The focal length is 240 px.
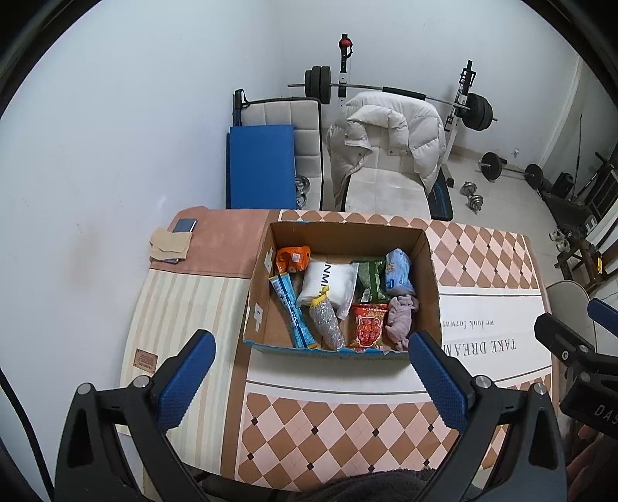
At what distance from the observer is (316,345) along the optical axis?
1.458ft

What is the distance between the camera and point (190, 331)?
1.567ft

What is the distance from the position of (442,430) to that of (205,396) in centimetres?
50.4

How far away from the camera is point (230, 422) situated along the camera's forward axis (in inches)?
14.76

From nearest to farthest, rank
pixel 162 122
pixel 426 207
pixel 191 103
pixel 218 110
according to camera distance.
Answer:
pixel 162 122 → pixel 191 103 → pixel 218 110 → pixel 426 207

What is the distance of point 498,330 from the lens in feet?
1.43

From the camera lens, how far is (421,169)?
104.3 centimetres

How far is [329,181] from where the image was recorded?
1.43 meters

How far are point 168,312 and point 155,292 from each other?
7.6 cm

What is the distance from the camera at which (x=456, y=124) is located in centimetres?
146.5

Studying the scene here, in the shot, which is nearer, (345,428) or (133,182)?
(345,428)

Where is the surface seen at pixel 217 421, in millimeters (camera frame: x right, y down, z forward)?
(-194, 327, 373)

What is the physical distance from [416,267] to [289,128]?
0.81m

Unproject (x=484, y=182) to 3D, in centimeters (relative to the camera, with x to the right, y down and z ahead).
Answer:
(168.2, -77.7, 175.1)

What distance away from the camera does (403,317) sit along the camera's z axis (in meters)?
0.42

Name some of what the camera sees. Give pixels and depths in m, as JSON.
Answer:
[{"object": "lilac cloth", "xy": [400, 317], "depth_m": 0.425}, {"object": "bench", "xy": [386, 190], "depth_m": 1.090}, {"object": "red snack bag", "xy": [369, 324], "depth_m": 0.430}, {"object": "green bag", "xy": [371, 280], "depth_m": 0.468}, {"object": "cardboard box", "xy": [431, 278], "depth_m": 0.412}, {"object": "blue mat", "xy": [261, 166], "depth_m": 0.948}]

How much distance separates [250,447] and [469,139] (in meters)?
2.79

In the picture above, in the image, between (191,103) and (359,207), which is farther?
(359,207)
